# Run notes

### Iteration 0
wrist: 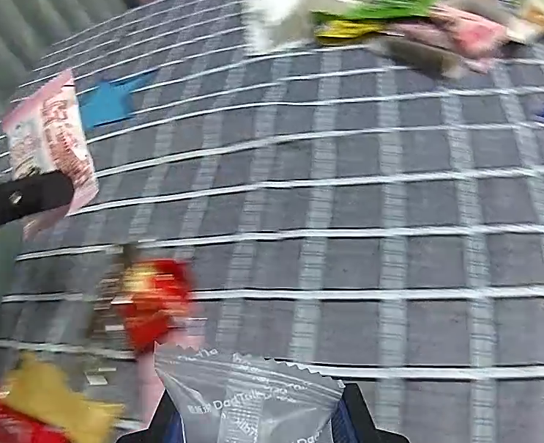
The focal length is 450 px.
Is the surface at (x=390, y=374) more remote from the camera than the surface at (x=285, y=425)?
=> Yes
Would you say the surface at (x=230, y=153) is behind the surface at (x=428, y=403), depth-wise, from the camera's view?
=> Yes
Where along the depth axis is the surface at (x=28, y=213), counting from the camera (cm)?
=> 19.2cm

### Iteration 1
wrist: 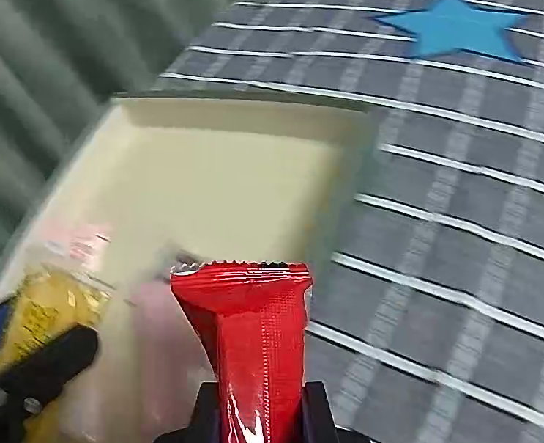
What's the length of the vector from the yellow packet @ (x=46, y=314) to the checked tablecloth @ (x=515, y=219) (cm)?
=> 22.1cm
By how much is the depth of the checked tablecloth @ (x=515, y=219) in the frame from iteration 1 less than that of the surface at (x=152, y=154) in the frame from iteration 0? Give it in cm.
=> 13.9cm
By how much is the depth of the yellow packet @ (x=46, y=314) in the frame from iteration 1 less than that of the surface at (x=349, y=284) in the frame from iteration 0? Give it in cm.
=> 6.0cm
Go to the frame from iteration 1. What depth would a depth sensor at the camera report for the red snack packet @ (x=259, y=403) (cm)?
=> 10.4cm
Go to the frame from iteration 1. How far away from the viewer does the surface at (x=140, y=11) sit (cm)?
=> 68.1cm
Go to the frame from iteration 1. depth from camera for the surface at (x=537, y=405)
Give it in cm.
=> 15.3cm
